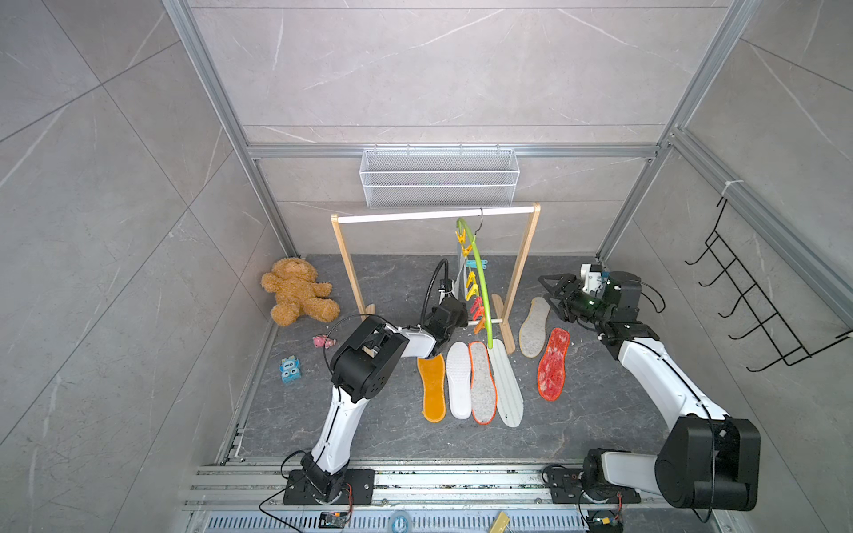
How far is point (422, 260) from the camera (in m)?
1.219
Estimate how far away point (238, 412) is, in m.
0.909
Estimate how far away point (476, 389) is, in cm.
89.4
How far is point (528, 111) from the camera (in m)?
0.860
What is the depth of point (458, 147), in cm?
91.2
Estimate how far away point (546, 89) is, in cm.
81.7
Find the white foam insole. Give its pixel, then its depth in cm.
(460, 383), 90.8 cm
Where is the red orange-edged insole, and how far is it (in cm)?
(552, 366), 94.6 cm
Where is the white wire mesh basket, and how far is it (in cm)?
(494, 183), 89.6 cm
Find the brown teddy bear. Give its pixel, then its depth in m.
(294, 287), 1.021 m
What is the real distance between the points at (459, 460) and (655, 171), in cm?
100.0
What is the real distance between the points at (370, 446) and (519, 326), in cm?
55.3
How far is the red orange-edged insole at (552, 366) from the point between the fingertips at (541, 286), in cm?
27.2
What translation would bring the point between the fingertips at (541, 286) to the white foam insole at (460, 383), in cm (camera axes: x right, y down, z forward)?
-20.2, 27.3, 8.0
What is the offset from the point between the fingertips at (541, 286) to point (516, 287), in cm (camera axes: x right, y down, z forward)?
-5.2, 0.3, 5.1
